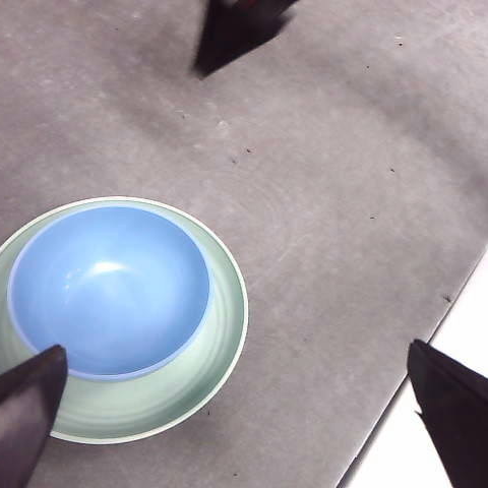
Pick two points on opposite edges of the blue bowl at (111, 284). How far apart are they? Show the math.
Physical size ≈ 13.2 cm
Edge pixels: (28, 243), (191, 338)
Apparent size = √((191 − 28)² + (338 − 243)²) = 189 px
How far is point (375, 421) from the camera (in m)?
0.36
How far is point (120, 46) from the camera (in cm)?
55.3
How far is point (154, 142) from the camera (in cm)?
47.8
